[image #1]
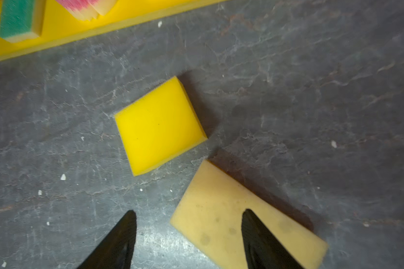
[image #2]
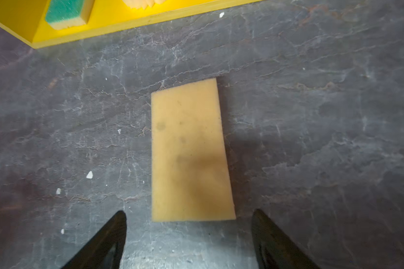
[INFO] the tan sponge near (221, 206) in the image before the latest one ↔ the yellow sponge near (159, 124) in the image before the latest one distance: 9.5 centimetres
